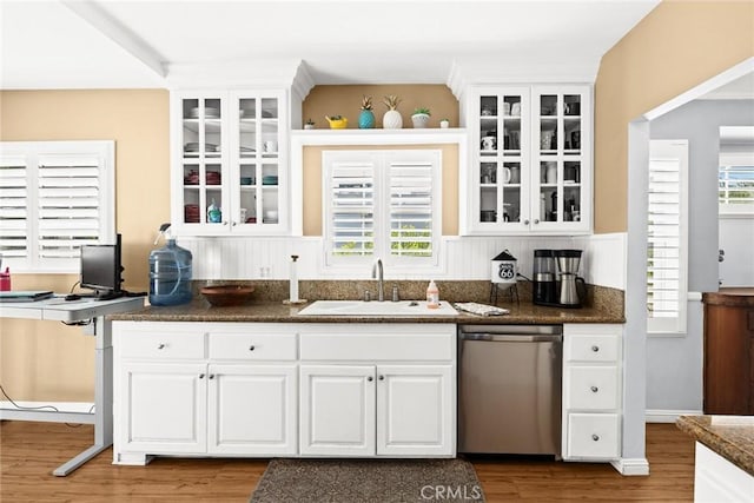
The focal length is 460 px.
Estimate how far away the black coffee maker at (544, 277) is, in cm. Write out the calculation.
Opposite edges: (544, 249), (544, 305)
Actual size ≈ 38.2 cm
Size in the image = 305 - 249 = 56 px
Distance = focal length * actual size / size in the image = 460 * 38.2 / 56 = 313.8 cm
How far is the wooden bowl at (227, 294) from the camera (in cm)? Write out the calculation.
Opposite edges: (201, 293), (255, 291)
Actual size ≈ 36.5 cm
Size in the image = sqrt((255 - 201)^2 + (293 - 291)^2) = 54 px
Distance = focal length * actual size / size in the image = 460 * 36.5 / 54 = 310.9 cm
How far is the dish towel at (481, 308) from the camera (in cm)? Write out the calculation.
Opposite edges: (453, 304), (508, 314)
Actual size ≈ 34.6 cm
Size in the image = sqrt((508 - 453)^2 + (314 - 304)^2) = 56 px
Distance = focal length * actual size / size in the image = 460 * 34.6 / 56 = 284.2 cm
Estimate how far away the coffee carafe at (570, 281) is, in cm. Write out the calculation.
Opposite edges: (568, 249), (572, 307)
Actual size ≈ 38.3 cm
Size in the image = sqrt((572 - 568)^2 + (307 - 249)^2) = 58 px
Distance = focal length * actual size / size in the image = 460 * 38.3 / 58 = 303.8 cm
